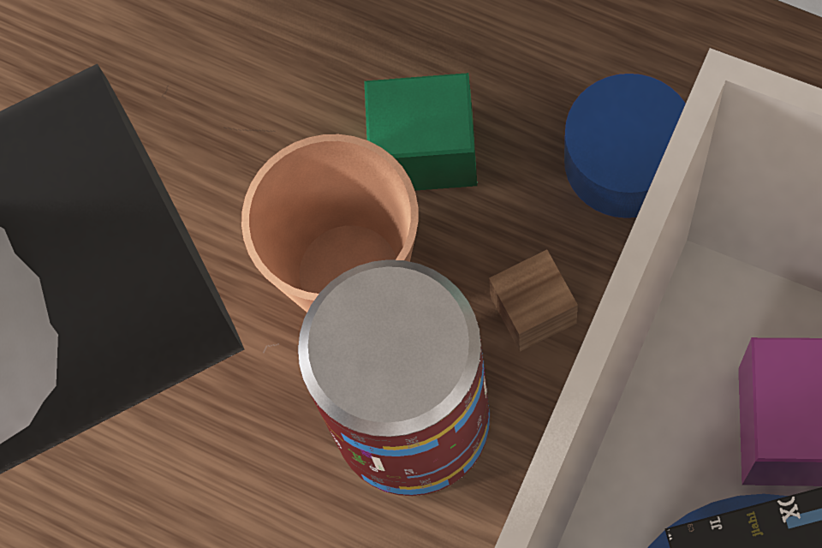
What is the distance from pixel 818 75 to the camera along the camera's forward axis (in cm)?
77.2

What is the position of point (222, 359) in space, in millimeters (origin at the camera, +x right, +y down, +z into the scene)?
(-56, 25, 514)

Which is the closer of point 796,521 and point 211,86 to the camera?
point 796,521

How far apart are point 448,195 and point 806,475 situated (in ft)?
0.65

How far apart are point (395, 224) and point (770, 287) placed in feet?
0.53

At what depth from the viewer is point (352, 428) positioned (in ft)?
2.02

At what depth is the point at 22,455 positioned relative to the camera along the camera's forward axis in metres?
0.49

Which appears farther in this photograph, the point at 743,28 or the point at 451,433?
the point at 743,28

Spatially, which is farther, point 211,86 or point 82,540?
point 211,86

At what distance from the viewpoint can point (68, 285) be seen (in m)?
0.47

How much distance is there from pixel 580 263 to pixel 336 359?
0.17 meters

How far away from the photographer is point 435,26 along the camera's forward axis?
2.603 feet

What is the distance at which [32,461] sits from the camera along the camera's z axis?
0.74 metres

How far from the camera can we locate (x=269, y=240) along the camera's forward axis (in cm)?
71.5

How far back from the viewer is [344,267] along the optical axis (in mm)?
756

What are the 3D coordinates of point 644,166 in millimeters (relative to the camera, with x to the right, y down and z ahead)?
(98, -45, 731)

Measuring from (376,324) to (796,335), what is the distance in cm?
20.7
